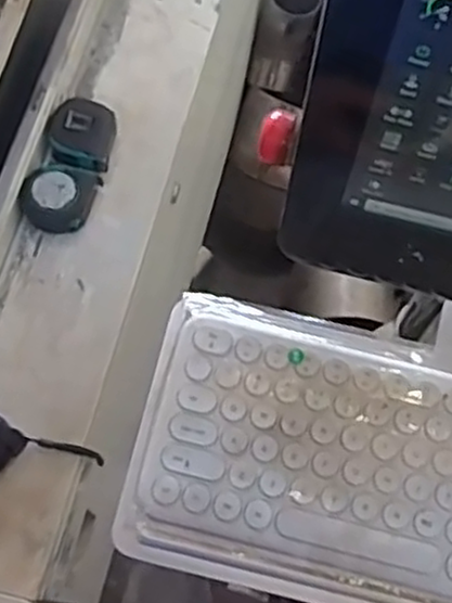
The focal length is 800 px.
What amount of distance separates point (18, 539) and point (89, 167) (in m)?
0.41

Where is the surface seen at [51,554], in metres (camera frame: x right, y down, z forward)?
(-0.176, 0.255, 0.800)

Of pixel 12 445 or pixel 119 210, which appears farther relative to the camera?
pixel 119 210

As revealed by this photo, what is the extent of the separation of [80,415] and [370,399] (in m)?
0.43

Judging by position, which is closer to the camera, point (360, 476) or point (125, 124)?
point (360, 476)

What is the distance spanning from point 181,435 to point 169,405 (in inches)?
0.82

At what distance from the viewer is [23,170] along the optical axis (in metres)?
0.91

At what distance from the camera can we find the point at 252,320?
1.681ft

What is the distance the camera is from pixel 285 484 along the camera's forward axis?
0.48 metres

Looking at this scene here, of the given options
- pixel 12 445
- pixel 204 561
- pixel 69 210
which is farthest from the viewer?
pixel 69 210

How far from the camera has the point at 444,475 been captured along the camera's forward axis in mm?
484

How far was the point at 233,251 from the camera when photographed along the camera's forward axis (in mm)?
1733

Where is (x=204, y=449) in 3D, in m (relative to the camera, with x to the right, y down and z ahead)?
(-0.013, 0.090, 0.485)

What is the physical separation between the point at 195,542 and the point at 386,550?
11.3 cm

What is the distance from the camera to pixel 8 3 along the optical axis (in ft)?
3.04

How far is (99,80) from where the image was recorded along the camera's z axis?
99.5 centimetres

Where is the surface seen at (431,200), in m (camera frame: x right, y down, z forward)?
(0.105, -0.052, 0.410)

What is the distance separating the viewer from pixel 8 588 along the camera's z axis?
0.78 m

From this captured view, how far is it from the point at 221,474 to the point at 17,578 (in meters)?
0.40

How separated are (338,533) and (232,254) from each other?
1283 millimetres

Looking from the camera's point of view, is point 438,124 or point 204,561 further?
point 204,561

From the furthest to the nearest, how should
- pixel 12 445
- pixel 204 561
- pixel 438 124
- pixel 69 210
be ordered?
pixel 69 210 > pixel 12 445 > pixel 204 561 > pixel 438 124

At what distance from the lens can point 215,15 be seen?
1.05 metres
